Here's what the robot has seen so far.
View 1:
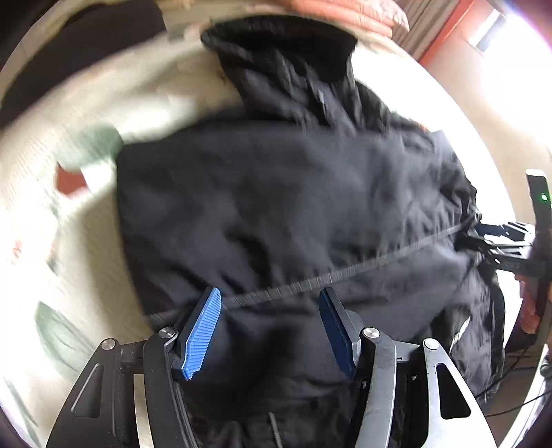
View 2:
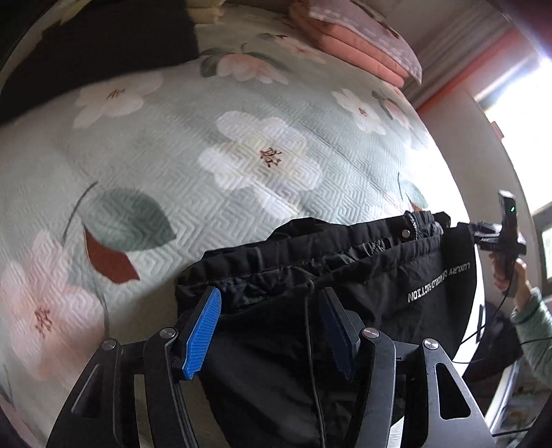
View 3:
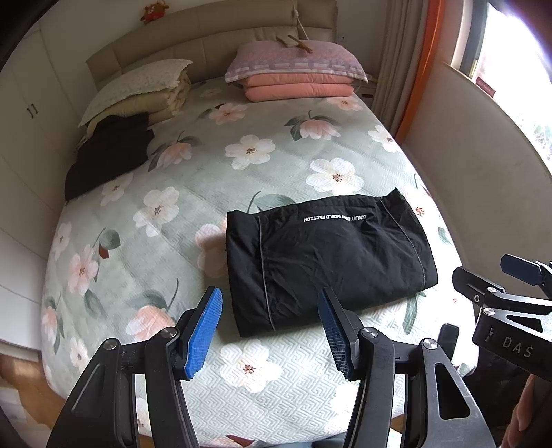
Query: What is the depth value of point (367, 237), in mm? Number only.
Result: 483
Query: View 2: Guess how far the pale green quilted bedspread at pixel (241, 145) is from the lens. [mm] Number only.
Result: 311
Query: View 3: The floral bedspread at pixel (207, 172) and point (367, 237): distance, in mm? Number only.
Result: 584
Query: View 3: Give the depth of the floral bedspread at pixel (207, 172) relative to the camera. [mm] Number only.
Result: 737
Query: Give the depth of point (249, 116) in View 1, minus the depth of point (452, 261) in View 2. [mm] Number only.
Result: -32
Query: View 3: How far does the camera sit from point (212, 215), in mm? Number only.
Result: 640
